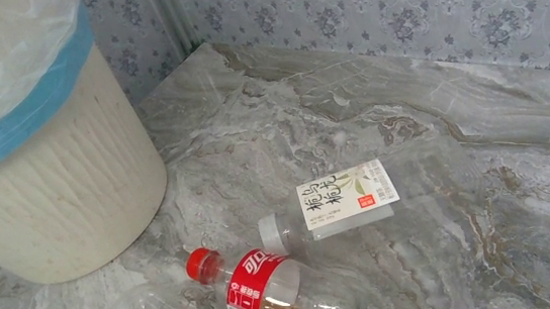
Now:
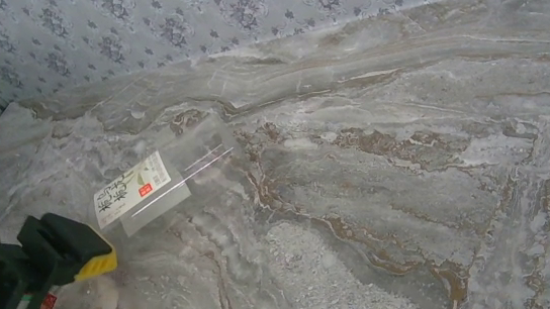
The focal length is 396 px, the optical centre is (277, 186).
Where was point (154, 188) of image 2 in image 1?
[377, 202]
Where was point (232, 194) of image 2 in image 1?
[448, 235]
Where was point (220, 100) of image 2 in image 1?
[445, 118]
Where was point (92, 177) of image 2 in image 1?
[281, 151]
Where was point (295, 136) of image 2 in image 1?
[542, 197]
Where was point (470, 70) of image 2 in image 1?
out of view
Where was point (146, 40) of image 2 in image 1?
[369, 24]
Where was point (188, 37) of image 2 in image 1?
[417, 35]
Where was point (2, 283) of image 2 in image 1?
moved
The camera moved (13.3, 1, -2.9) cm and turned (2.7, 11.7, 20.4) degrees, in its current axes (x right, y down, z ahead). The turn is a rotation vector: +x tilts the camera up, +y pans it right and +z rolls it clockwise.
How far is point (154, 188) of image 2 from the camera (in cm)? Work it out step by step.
Match in image 1: (377, 202)
Lens distortion: small
Corrected for the turn = (377, 202) rotated by (-2.7, -11.7, -20.4) degrees = (298, 199)
Parallax in x = 298 − 154 = 144 px
Pixels from centre = 298 − 277 = 21 px
Depth = (focal length × move right − pixels from centre × move ahead) ÷ parallax = (396 × 13.3 − 21 × (-2.9)) ÷ 144 = (5266.8 − (-60.9)) ÷ 144 = 5327.7 ÷ 144 = 37.0 cm
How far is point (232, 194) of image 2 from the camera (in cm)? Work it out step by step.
Match in image 1: (448, 235)
Lens distortion: small
Corrected for the turn = (448, 235) rotated by (-2.7, -11.7, -20.4) degrees = (370, 205)
Parallax in x = 370 − 232 = 138 px
Pixels from centre = 370 − 277 = 93 px
Depth = (focal length × move right − pixels from centre × move ahead) ÷ parallax = (396 × 13.3 − 93 × (-2.9)) ÷ 138 = (5266.8 − (-269.7)) ÷ 138 = 5536.5 ÷ 138 = 40.1 cm
